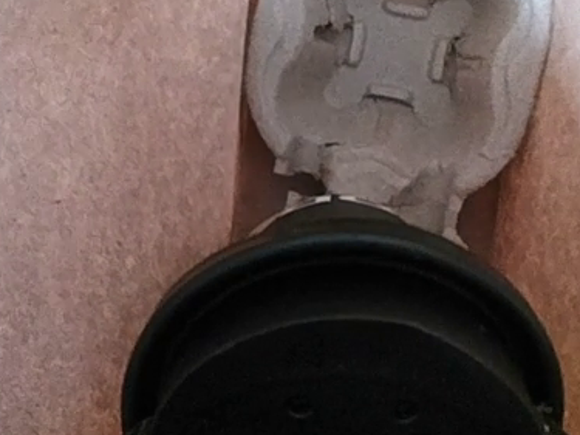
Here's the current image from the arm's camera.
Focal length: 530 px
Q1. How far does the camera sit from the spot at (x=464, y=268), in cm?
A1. The depth is 8.3 cm.

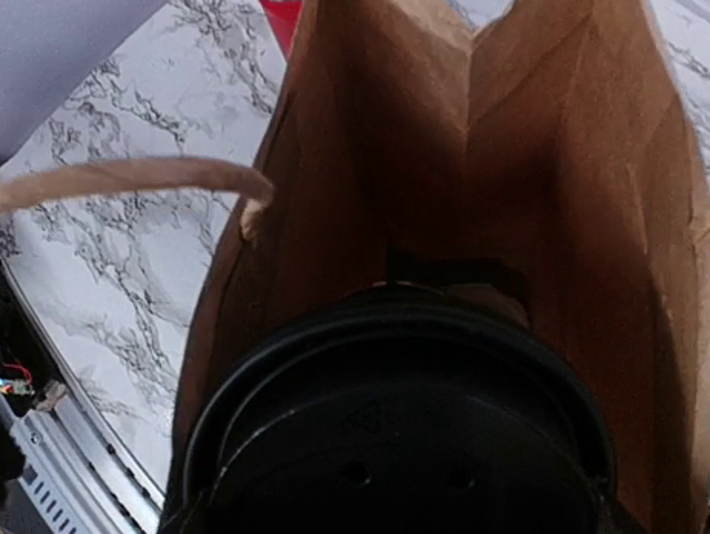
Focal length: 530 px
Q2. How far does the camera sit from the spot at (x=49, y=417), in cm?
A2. The depth is 43.4 cm.

